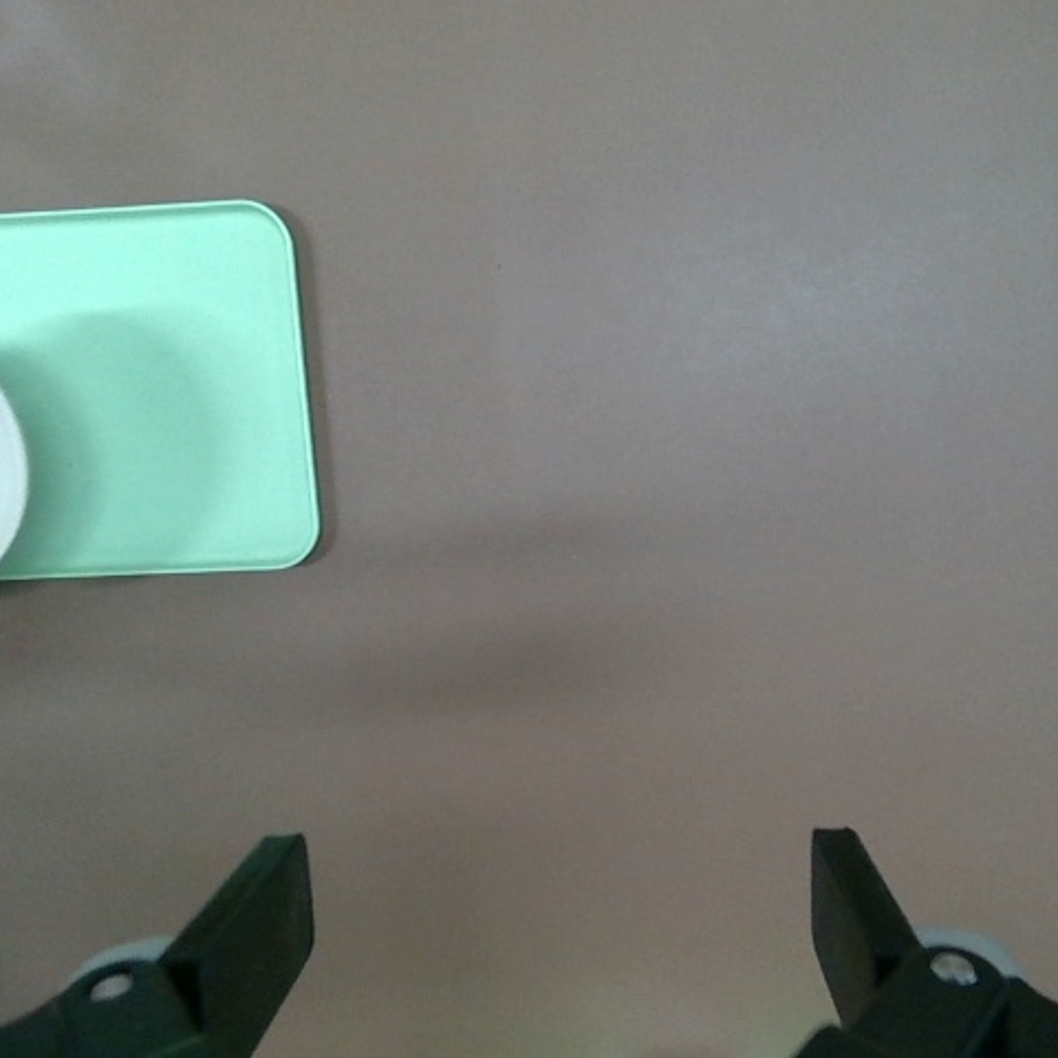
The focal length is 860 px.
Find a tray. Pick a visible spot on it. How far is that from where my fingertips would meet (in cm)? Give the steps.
Where the fingertips would meet: pixel (562, 843), depth ≈ 16.4 cm
Tray: pixel (139, 340), depth ≈ 62.3 cm
Forward = object depth − fingertip depth = 62.3 − 16.4 = 45.9 cm
Right of the fingertips ≈ -34.1 cm
Down from the fingertips ≈ -20.1 cm
Straight-line distance = √(forward² + right² + down²) = √(45.9² + (-34.1)² + (-20.1)²) = 60.6 cm
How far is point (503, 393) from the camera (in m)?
0.62
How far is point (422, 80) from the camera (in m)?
0.59
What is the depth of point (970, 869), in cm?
66.0
